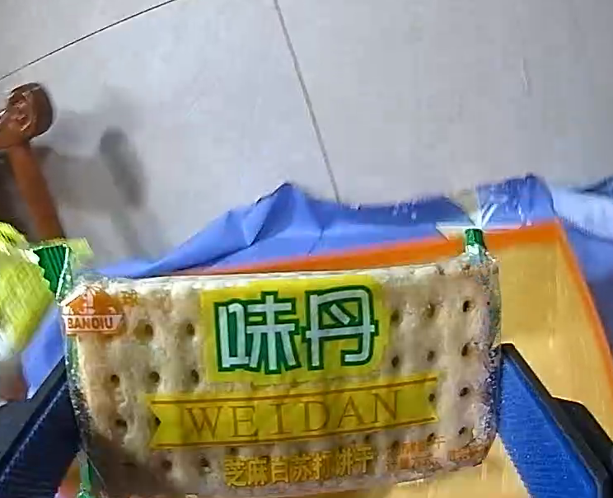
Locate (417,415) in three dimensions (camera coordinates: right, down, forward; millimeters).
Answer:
(23, 36, 102)

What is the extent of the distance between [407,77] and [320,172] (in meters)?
0.16

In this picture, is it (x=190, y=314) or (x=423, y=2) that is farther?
(x=423, y=2)

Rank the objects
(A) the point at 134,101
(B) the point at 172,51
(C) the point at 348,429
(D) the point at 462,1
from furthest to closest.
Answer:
(A) the point at 134,101
(B) the point at 172,51
(D) the point at 462,1
(C) the point at 348,429

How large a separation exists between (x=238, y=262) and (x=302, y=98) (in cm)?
22.0

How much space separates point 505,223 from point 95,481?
1.710 feet

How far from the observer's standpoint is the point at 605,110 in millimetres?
445

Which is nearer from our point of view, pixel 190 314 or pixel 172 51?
pixel 190 314

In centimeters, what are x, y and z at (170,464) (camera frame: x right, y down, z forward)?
(-2.8, 4.5, 9.7)

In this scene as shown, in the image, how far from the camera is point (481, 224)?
556 mm

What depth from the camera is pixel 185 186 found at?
66.8cm

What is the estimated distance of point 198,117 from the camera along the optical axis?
1.956ft

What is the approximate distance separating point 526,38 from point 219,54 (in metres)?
0.33

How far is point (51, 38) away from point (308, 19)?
0.37 metres

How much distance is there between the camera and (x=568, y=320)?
1.073 ft

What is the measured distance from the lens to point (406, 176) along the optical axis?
56.3cm

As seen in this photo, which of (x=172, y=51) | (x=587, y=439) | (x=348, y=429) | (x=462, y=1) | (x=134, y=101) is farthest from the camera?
(x=134, y=101)

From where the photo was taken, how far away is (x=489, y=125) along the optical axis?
499 millimetres

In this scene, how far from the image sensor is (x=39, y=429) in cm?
8.3

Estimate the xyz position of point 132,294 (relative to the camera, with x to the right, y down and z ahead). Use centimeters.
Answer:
(-3.4, 0.9, 9.5)

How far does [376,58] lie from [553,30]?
0.603ft

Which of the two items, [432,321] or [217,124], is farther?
[217,124]

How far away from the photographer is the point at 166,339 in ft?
0.31
